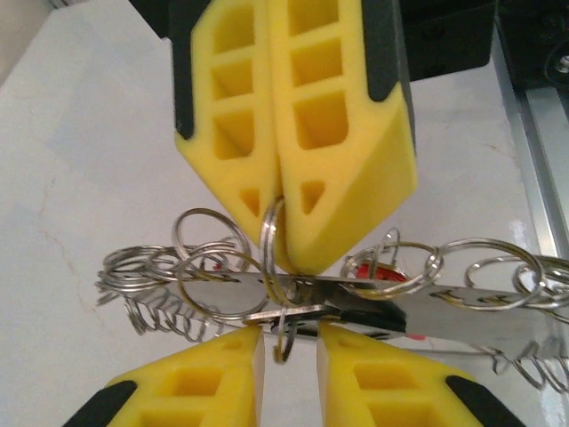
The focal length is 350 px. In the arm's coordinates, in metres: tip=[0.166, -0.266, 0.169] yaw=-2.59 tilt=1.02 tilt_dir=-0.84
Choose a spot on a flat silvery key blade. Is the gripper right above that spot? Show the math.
Flat silvery key blade: at (298, 311)
Spot straight below the gripper: (361, 389)
Offset right in the picture: about 0.003 m
Offset up in the picture: about 0.006 m
Picture right, in the arm's axes = (cos(yaw), sin(yaw)) = (cos(-2.59), sin(-2.59)) = (-0.852, -0.524)
Picture up, in the arm's axes = (-sin(yaw), cos(yaw)) = (0.524, -0.852)
Move = offset right * picture right + offset up * picture up = 0.003 * (-0.852, -0.524) + 0.006 * (0.524, -0.852) = (0.001, -0.007) m
Target = tip + move = (0.166, -0.266) + (0.001, -0.007) = (0.167, -0.273) m
Length of the move = sqrt(0.001^2 + (-0.007)^2) = 0.007 m
Lined up (within 0.02 m)? 0.007 < 0.02, so yes
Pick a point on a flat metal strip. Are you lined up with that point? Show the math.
Flat metal strip: at (471, 311)
Spot straight below the gripper: (361, 389)
Offset right in the picture: about 0.048 m
Offset up in the picture: about 0.007 m
Picture right, in the arm's axes = (cos(yaw), sin(yaw)) = (cos(-2.59), sin(-2.59)) = (-0.852, -0.524)
Picture up, in the arm's axes = (-sin(yaw), cos(yaw)) = (0.524, -0.852)
Move = offset right * picture right + offset up * picture up = 0.048 * (-0.852, -0.524) + 0.007 * (0.524, -0.852) = (-0.037, -0.031) m
Target = tip + move = (0.166, -0.266) + (-0.037, -0.031) = (0.129, -0.297) m
Length of the move = sqrt((-0.037)^2 + (-0.031)^2) = 0.048 m
Lined up (within 0.02 m)? 0.048 >= 0.02, so no
